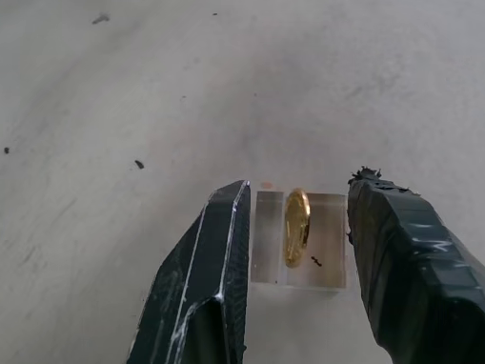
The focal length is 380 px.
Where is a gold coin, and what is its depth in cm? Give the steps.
Position in the image: (296, 207)
Opposite edges: (295, 266), (298, 189)
Apparent size = sqrt((298 - 295)^2 + (266 - 189)^2) = 77 px
True size ≈ 2.5 cm
Distance from the camera = focal length * true size / apparent size = 380 * 2.5 / 77 = 12.3 cm
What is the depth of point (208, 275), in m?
0.064
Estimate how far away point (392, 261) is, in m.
0.070
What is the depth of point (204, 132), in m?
0.149
